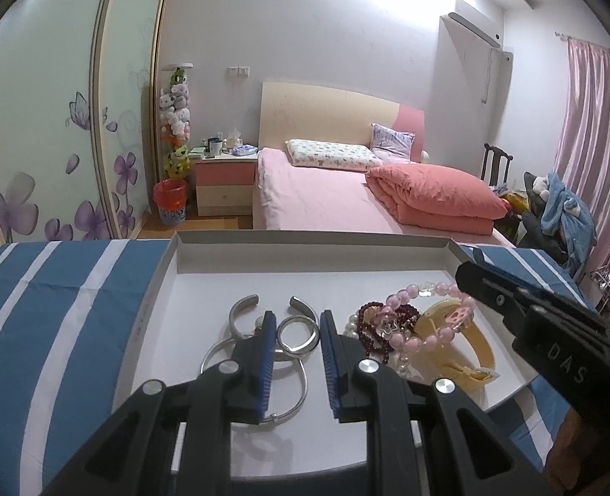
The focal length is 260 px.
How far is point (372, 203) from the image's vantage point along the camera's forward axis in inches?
50.25

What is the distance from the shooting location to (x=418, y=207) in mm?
1044

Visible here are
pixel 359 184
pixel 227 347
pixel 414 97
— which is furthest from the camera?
pixel 414 97

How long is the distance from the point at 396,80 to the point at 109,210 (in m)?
2.415

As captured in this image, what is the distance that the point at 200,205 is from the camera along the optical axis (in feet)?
5.854

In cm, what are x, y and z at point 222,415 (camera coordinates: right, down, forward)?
(-2.2, 4.5, 5.5)

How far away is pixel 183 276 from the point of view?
221mm

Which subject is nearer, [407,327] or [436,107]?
[407,327]

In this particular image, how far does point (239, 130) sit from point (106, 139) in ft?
3.541

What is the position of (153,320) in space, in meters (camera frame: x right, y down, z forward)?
(-0.111, 0.053, 0.157)

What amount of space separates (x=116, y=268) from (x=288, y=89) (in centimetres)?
195.0

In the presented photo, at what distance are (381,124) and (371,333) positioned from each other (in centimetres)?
217.8

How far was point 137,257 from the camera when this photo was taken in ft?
0.776

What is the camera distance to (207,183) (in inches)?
66.96

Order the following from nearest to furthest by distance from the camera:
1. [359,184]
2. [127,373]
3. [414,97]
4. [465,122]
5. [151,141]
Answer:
1. [127,373]
2. [359,184]
3. [151,141]
4. [414,97]
5. [465,122]

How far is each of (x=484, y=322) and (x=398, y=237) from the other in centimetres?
14.0

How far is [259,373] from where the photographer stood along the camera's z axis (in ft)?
0.244

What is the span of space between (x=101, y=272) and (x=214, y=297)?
139mm

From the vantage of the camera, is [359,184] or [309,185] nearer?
[309,185]

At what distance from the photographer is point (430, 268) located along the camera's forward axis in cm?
28.4

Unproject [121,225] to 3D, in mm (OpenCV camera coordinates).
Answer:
(-1144, -152, 1283)

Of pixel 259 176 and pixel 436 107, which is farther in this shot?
pixel 436 107

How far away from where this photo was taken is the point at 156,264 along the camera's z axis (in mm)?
233
